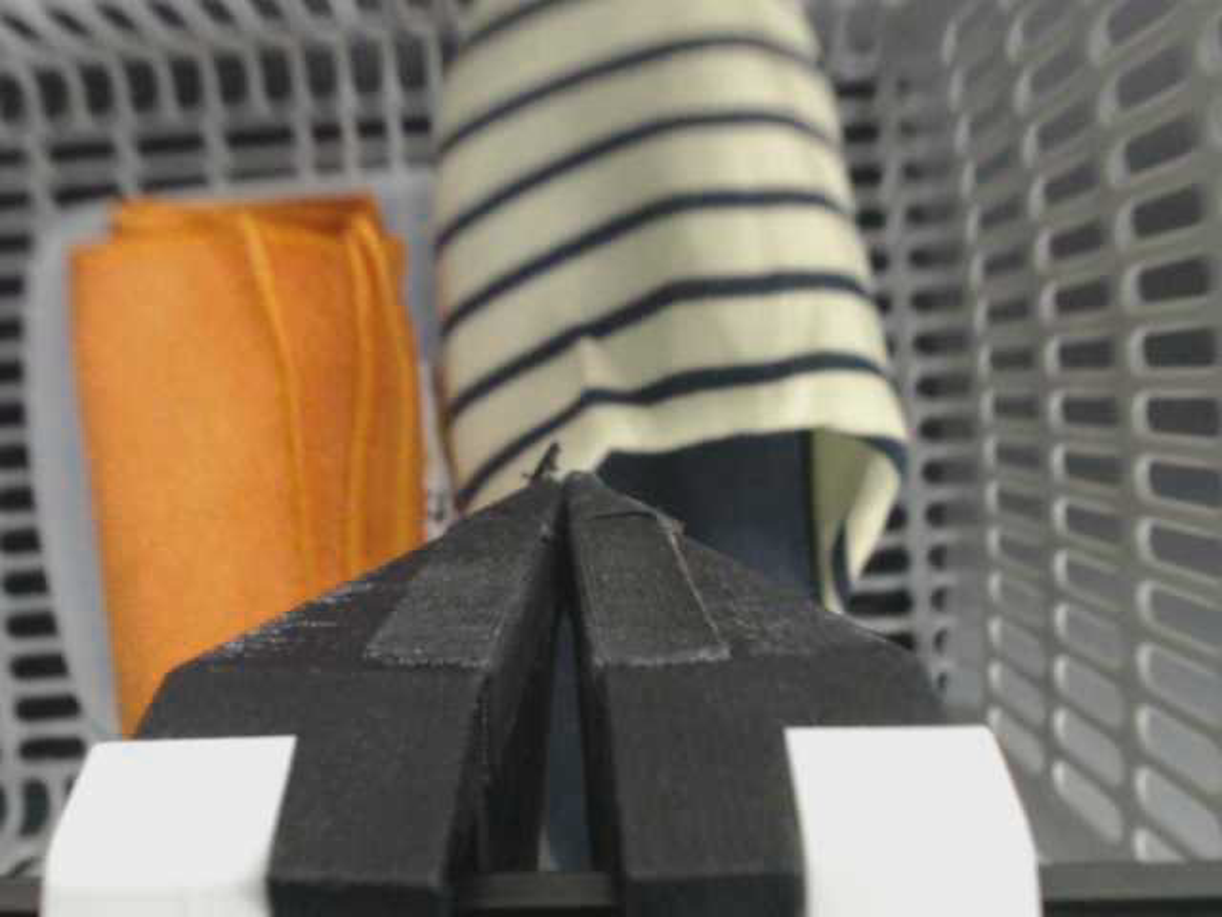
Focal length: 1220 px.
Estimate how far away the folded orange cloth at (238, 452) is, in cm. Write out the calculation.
Actual span ~ 8.2 cm
Edges: (90, 473), (421, 427)
Apparent span = sqrt((421 - 90)**2 + (473 - 427)**2) = 334 px
Distance = focal length * actual span / apparent span = 1220 * 8.2 / 334 = 30.0 cm
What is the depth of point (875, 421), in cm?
25.8
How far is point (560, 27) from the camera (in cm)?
26.8
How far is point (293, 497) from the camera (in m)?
0.298
